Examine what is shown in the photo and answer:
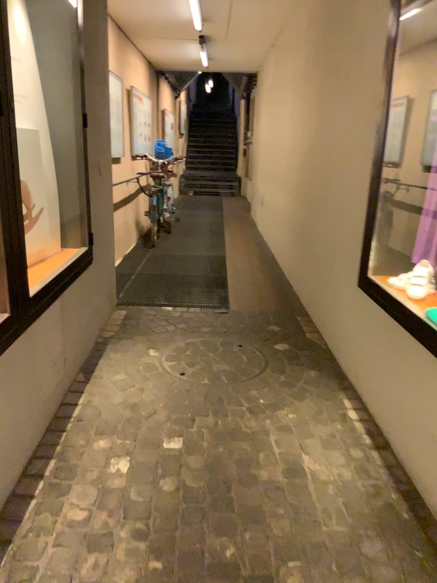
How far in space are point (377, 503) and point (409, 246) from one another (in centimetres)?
122

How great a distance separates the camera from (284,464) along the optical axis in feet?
6.63

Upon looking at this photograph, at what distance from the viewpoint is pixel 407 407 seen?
1996mm

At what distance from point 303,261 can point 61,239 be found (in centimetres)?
219

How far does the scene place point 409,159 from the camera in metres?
2.34

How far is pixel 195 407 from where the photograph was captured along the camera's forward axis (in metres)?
2.43

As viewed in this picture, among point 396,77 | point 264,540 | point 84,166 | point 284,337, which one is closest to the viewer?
point 264,540

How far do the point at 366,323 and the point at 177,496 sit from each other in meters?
1.31

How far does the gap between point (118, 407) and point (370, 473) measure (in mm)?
1201

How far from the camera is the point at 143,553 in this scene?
60.9 inches

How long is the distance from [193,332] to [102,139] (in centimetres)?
141

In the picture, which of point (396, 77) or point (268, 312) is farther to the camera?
point (268, 312)

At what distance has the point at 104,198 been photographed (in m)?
3.03

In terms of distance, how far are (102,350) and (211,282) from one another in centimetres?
175

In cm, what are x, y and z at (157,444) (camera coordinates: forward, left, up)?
(212, 26, -69)

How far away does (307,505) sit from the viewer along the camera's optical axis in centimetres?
180

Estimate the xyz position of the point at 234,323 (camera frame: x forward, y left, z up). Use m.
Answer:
(3.61, -0.13, -0.28)

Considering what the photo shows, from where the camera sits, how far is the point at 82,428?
2.20m

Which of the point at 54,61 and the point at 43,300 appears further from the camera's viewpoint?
the point at 54,61

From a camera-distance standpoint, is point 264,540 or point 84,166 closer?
point 264,540

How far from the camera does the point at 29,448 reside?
1.94 m

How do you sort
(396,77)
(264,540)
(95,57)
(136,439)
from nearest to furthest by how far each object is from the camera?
(264,540)
(136,439)
(396,77)
(95,57)

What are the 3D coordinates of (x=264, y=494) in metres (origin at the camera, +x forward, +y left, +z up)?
(1.84, -0.18, -0.79)
